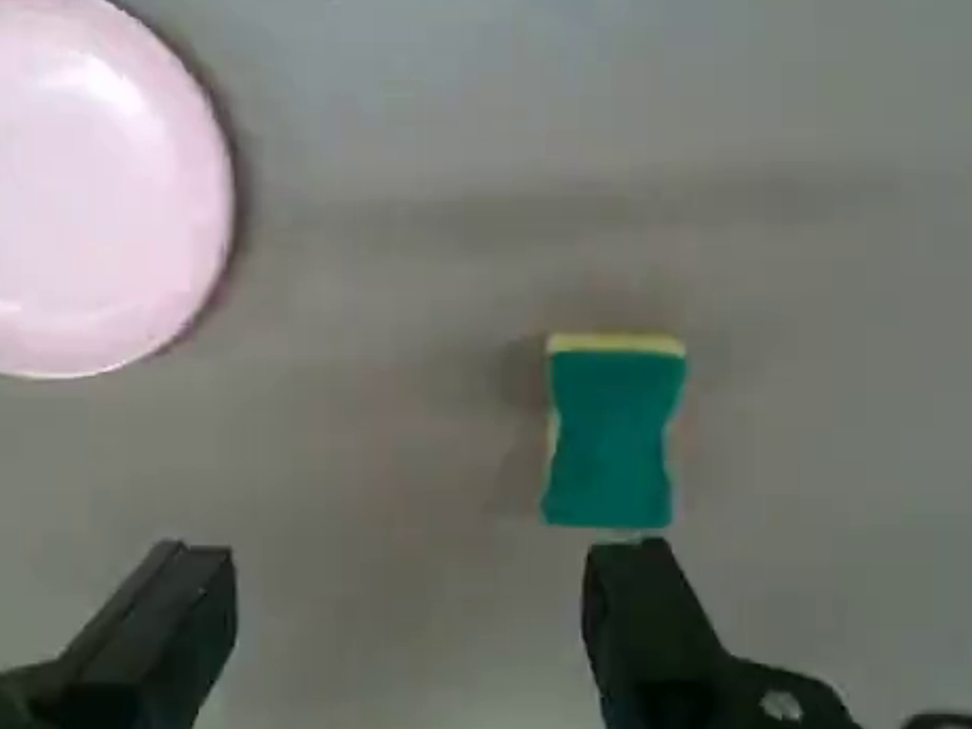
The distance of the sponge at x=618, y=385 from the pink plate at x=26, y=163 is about 32 cm.
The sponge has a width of 6 cm.
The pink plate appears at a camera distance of 41 cm.
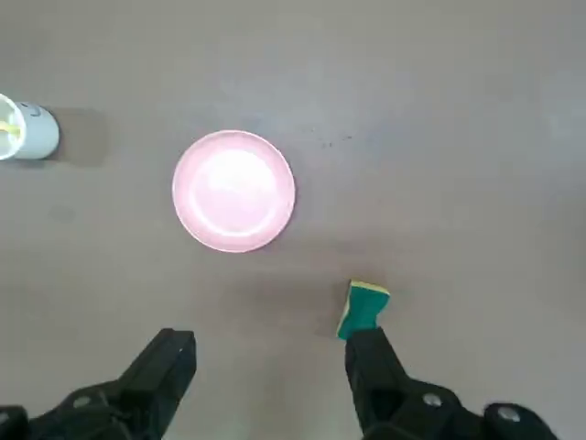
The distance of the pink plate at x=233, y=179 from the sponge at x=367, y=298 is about 30 cm.
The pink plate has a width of 20 cm.
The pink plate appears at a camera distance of 59 cm.
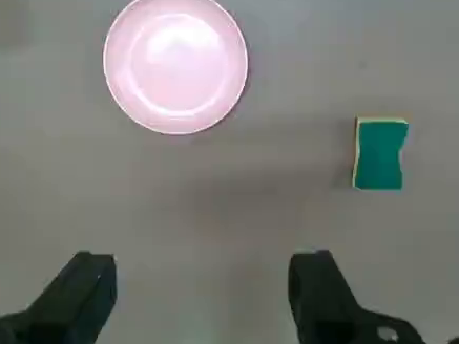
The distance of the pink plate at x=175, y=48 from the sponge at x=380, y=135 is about 31 cm.
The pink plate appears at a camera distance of 57 cm.
